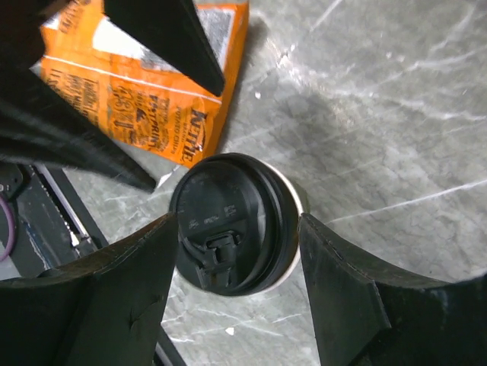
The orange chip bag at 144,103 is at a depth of 31.0 centimeters.
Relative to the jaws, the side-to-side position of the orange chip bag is 10.4 centimeters to the left.
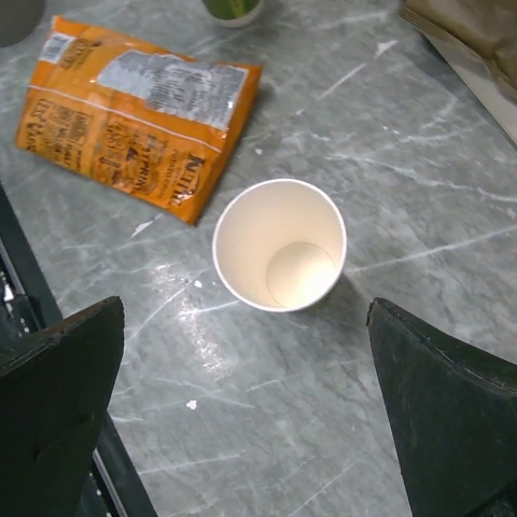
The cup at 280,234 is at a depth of 35.4 centimeters.
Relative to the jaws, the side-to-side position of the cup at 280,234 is 2.0 centimeters to the right.
